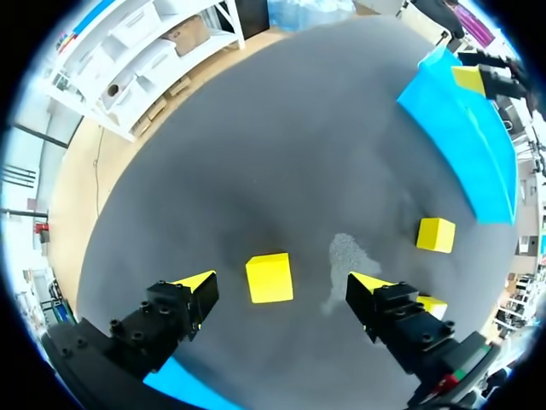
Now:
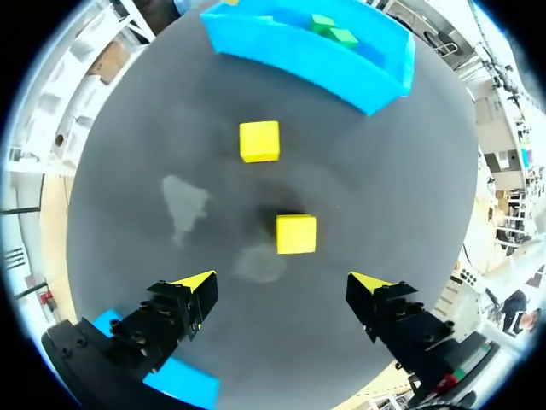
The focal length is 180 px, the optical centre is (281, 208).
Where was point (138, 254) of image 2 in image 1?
[250, 308]
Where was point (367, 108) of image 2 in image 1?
[481, 217]
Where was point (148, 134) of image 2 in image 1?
[316, 160]
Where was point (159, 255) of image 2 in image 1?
[289, 317]
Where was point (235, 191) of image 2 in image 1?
[399, 271]
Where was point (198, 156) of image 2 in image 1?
[379, 224]
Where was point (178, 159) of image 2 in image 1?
[357, 217]
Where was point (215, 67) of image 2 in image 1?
[396, 120]
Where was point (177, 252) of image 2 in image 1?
[318, 318]
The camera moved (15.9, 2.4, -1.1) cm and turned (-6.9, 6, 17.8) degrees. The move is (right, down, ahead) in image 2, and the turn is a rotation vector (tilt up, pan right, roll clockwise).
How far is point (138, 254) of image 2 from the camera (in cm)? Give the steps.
Same point in image 1: (250, 308)
Lens distortion: too large to triangulate
Depth ≈ 16.4 cm
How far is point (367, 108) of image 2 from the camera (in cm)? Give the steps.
Same point in image 1: (481, 217)
Lens distortion: too large to triangulate
Depth ≈ 16.4 cm
